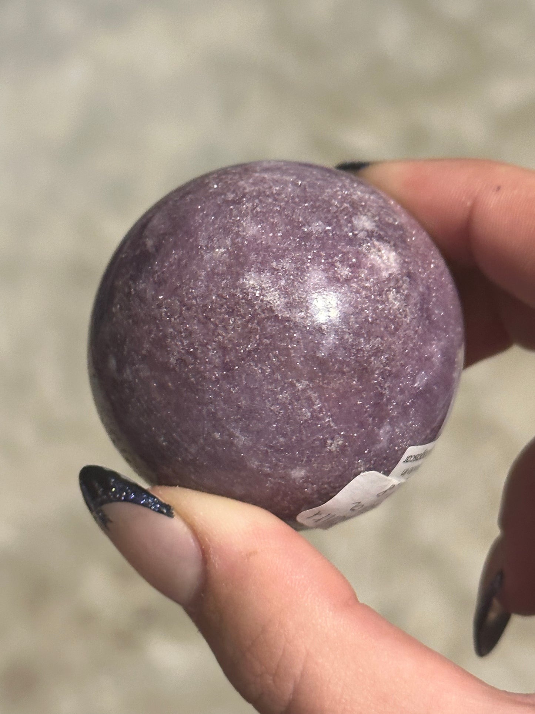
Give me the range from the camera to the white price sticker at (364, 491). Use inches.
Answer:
Somewhere near 6.1 in.
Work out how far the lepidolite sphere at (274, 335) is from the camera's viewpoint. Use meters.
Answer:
0.142 m from the camera.
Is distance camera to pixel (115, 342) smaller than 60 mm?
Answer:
nope
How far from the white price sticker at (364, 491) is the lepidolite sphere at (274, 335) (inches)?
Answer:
Somewhere around 1.1 in.
